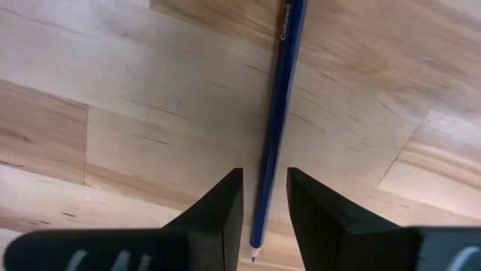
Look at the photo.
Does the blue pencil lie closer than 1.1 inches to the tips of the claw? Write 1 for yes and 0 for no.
0

